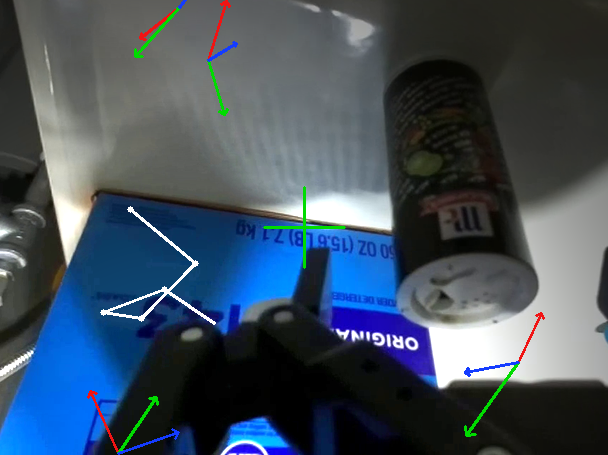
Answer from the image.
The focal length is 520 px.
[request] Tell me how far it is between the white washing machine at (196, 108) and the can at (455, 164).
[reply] roughly 111 mm
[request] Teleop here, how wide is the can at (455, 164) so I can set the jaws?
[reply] About 37 mm, judging by the image.
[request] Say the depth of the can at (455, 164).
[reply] That's 158 mm.
